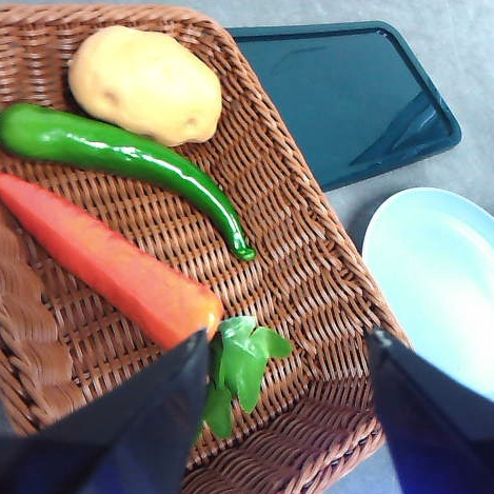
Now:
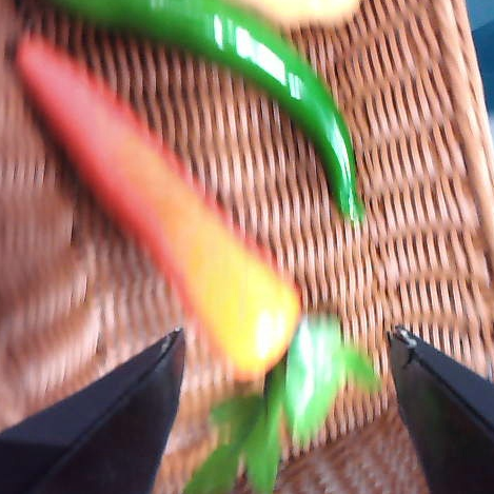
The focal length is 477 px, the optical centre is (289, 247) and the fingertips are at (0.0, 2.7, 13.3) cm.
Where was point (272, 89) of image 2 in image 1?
[173, 184]
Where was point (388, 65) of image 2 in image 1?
[245, 160]
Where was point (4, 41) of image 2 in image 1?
out of view
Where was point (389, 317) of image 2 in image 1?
[292, 321]
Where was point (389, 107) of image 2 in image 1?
[252, 184]
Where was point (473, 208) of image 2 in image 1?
[321, 228]
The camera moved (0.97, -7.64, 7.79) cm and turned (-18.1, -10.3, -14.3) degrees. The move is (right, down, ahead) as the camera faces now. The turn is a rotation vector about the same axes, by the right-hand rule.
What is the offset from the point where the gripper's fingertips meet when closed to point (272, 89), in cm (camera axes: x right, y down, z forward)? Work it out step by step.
Match in image 1: (173, 184)
Lens distortion: small
Corrected for the turn = (173, 184) rotated by (18.1, 10.3, 14.3) degrees = (294, 4)
Shift in y = 4 - 89 = -85 px
Pixels from centre = 4 - 247 = -243 px
Depth = (focal length * move down - pixels from centre * move ahead) / shift = (477 * (-7.64) - (-243) * 7.79) / (-85) = (-3644.28 - (-1892.97)) / (-85) = -1751.31 / (-85) = 20.6 cm
Right of the camera = (x - centre x) * depth / focal length = (272 - 289) * 20.6 / 477 = -0.7 cm
Down from the camera = (y - centre y) * depth / focal length = (89 - 247) * 20.6 / 477 = -6.8 cm
Offset = (right, down, depth) - fingertips = (-0.7, -6.8, 20.6) - (0.0, 2.7, 13.3) = (-0.7, -9.5, 7.3) cm
If I closed now, would that point be between the fingertips? no
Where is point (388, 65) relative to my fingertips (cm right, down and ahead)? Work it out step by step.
Match in image 1: (245, 160)
Lens distortion: small
Corrected for the turn = (245, 160) rotated by (18.1, 10.3, 14.3) degrees = (377, -9)
Shift in y = -9 - 65 = -74 px
Pixels from centre = -9 - 247 = -256 px
Depth = (focal length * move down - pixels from centre * move ahead) / shift = (477 * (-7.64) - (-256) * 7.79) / (-74) = (-3644.28 - (-1994.24)) / (-74) = -1650.04 / (-74) = 22.3 cm
Right of the camera = (x - centre x) * depth / focal length = (388 - 289) * 22.3 / 477 = 4.6 cm
Down from the camera = (y - centre y) * depth / focal length = (65 - 247) * 22.3 / 477 = -8.5 cm
Offset = (right, down, depth) - fingertips = (4.6, -8.5, 22.3) - (0.0, 2.7, 13.3) = (4.6, -11.2, 9.0) cm
If I closed now, would that point be between the fingertips? no
